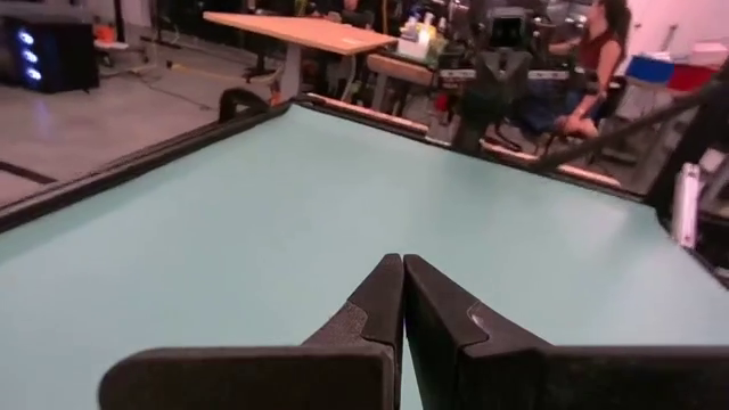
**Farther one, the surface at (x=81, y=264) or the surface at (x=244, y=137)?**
The surface at (x=244, y=137) sits farther back.

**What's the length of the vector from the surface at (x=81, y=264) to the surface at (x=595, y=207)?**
I get 77.8 centimetres.

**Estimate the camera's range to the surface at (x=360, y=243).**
Its depth is about 41.2 centimetres.

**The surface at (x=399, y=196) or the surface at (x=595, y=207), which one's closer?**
The closer one is the surface at (x=399, y=196).

